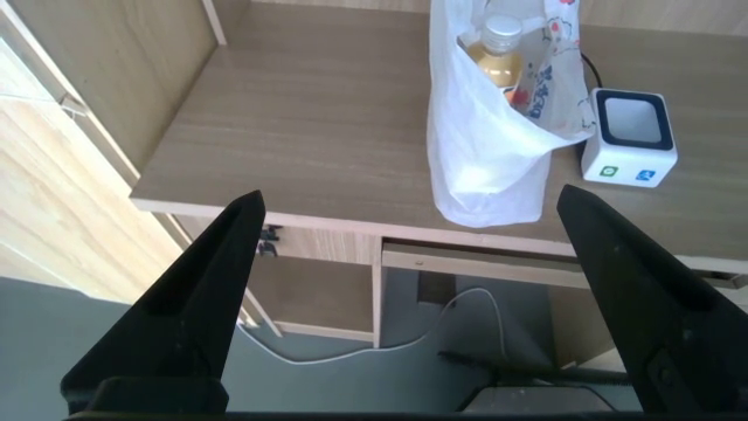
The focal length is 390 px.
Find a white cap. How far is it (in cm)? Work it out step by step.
Pixel: (503, 27)
Edge pixels: (483, 29), (519, 38)
Apparent span = √((519 - 483)² + (38 - 29)²) = 37 px
True span ≈ 3.6 cm
Distance = focal length · true span / apparent span = 390 · 3.6 / 37 = 37.9 cm
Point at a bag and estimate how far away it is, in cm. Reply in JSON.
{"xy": [492, 140], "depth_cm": 30.6}
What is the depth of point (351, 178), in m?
0.482
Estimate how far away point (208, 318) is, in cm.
9.2
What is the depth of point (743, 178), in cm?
49.2
